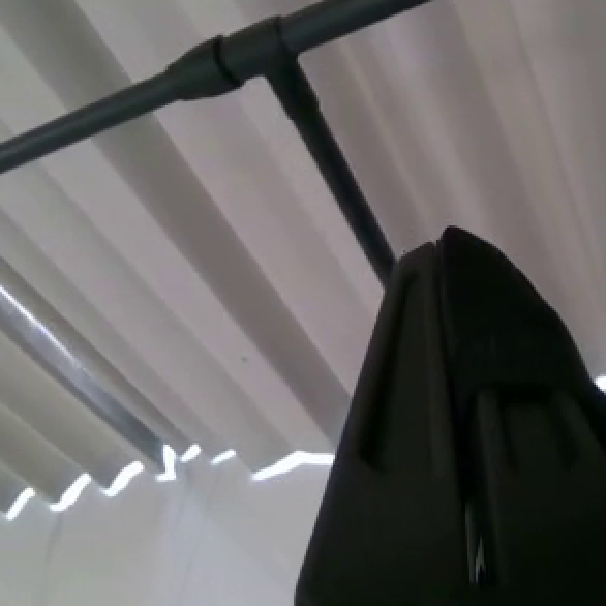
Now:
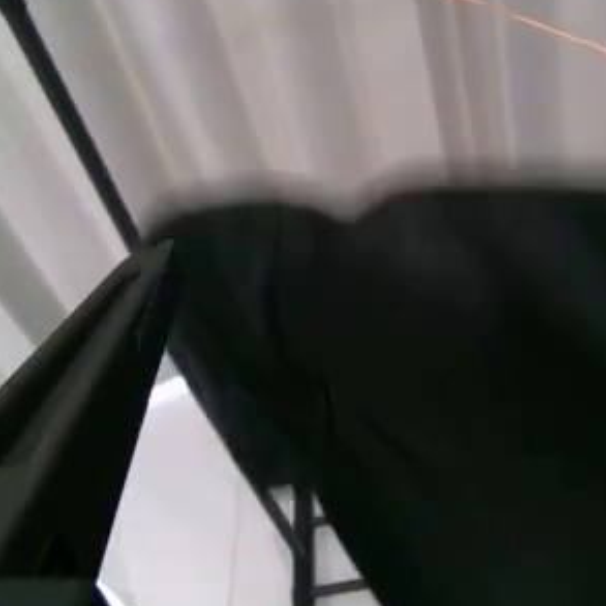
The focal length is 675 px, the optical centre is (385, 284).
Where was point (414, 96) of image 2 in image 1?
out of view
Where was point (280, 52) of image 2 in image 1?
[551, 74]
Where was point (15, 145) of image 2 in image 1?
[265, 208]
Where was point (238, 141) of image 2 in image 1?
[500, 180]
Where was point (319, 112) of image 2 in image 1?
[598, 138]
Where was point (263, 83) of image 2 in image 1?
[530, 112]
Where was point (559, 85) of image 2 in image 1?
out of view
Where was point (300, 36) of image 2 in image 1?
[577, 51]
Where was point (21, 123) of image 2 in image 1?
[270, 185]
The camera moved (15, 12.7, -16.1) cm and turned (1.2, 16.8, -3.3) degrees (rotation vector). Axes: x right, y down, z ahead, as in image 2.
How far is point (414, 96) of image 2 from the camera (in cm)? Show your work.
Same point in image 1: out of view, so can't triangulate
Depth: about 125.6 cm
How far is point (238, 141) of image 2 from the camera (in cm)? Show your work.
Same point in image 1: (500, 180)
Lens distortion: small
With the camera's turn undone = (500, 180) rotated by (-1.2, -16.8, 3.3) degrees = (306, 196)
Shift in x = 306 - 238 = 68 px
Pixels from centre = 306 - 385 = -79 px
Depth = (focal length * move right - pixels from centre * move ahead) / shift = (675 * 15 - (-79) * (-16.1)) / 68 = (10125 - 1271.9) / 68 = 8853.1 / 68 = 130.2 cm
